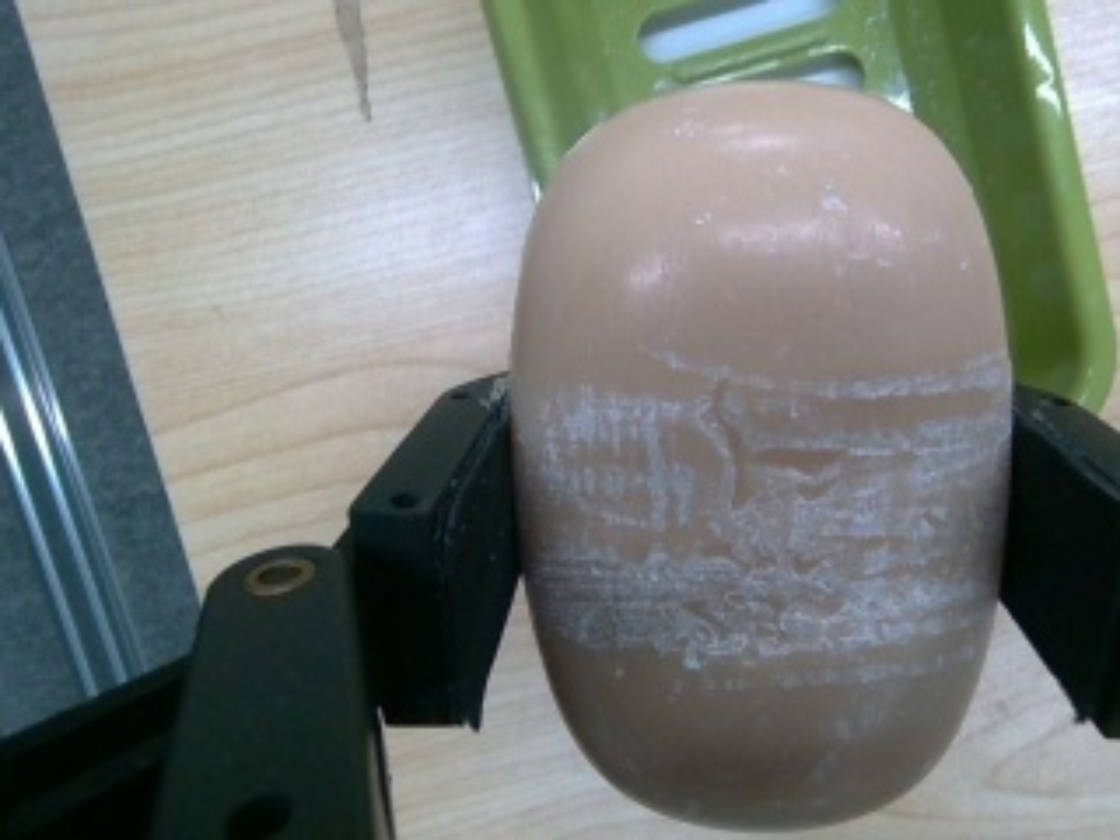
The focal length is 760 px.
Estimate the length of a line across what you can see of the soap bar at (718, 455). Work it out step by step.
Real size ≈ 5.1 cm
Endpoints: (516, 455), (1006, 455)
Size in the image = 1006 - 516 = 490 px
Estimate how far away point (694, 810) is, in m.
0.08
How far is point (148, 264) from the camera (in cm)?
17.4
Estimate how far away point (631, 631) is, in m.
0.08
